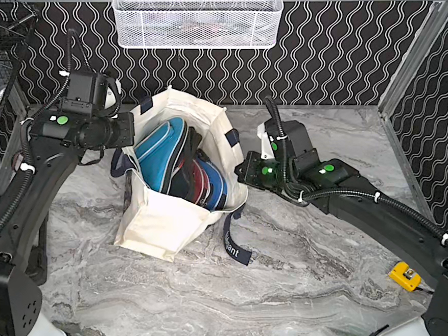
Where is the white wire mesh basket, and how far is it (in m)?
(198, 14), 1.296 m
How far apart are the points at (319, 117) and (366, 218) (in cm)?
71.8
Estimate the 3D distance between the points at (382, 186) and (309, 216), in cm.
23.8
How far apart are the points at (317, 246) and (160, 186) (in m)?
0.445
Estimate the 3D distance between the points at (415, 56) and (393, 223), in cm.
76.8
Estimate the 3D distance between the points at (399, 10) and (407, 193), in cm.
48.9
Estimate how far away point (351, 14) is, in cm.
102.2
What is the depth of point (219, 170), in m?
0.937
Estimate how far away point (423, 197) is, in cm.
107.8
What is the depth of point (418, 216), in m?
0.498
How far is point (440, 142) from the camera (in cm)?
100.6
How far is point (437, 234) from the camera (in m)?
0.474
